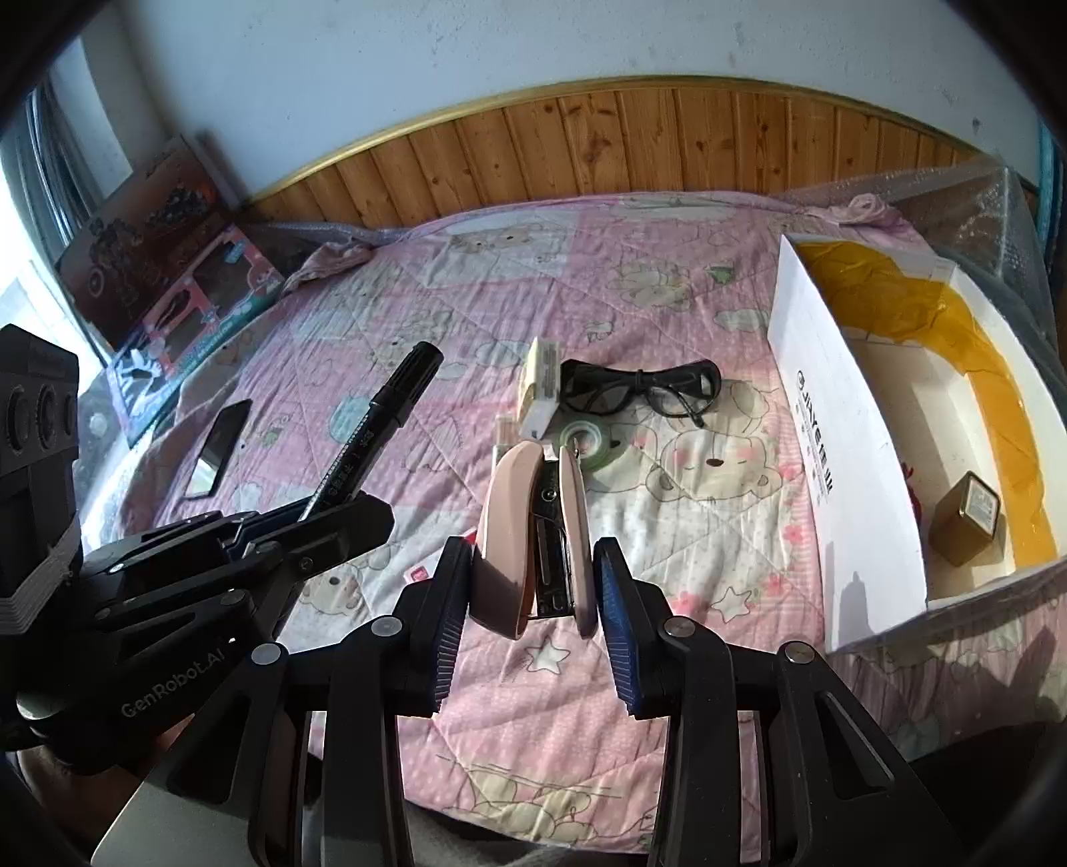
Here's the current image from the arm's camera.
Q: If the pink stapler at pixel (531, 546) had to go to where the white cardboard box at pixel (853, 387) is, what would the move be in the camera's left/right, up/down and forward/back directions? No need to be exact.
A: right by 18 cm, then up by 6 cm, then forward by 6 cm
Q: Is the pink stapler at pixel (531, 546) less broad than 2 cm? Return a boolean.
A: false
